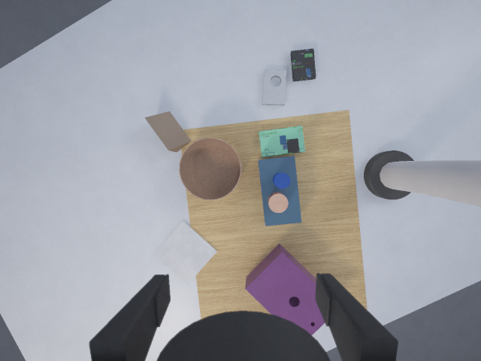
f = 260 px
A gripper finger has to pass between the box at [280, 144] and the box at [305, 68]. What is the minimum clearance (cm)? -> 8.5 cm
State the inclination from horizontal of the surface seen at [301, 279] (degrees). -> 0°
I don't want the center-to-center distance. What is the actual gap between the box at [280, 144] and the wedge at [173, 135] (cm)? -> 13.3 cm
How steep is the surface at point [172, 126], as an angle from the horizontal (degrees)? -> 53°
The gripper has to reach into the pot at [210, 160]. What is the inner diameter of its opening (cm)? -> 10.6 cm
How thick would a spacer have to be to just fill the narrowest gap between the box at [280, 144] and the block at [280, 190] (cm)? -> 0.6 cm
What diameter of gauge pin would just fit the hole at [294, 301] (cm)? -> 1.9 cm
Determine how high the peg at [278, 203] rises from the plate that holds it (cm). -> 3.1 cm
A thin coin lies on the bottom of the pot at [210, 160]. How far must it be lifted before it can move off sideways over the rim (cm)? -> 5.5 cm
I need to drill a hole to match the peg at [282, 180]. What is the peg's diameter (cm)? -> 2.6 cm
